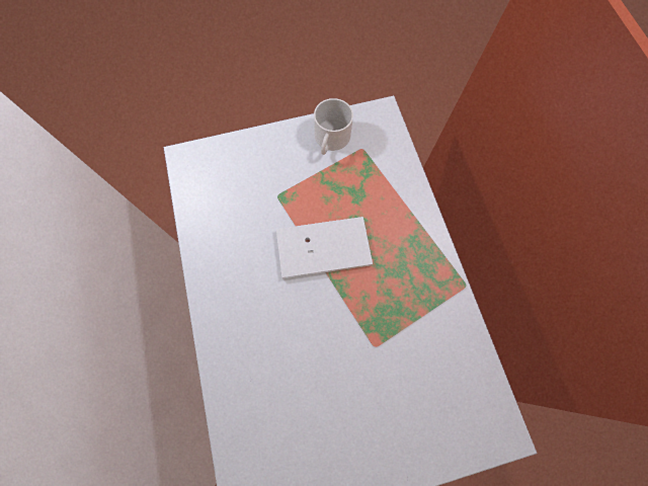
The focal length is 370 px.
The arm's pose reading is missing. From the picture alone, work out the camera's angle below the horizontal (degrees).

72

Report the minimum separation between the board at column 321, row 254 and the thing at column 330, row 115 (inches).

6.4

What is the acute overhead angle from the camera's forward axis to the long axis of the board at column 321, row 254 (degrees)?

80

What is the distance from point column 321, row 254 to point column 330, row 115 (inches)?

14.2

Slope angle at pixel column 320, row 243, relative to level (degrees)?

0

